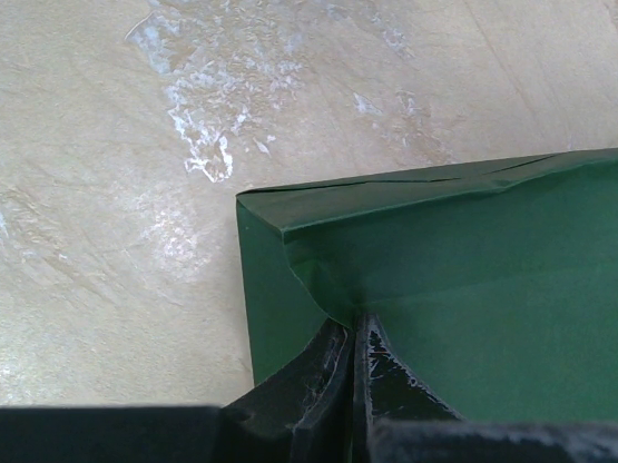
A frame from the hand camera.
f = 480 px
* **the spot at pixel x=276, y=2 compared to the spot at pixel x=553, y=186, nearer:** The spot at pixel x=553, y=186
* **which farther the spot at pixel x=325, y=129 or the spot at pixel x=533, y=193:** The spot at pixel x=325, y=129
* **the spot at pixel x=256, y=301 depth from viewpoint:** 0.20 metres
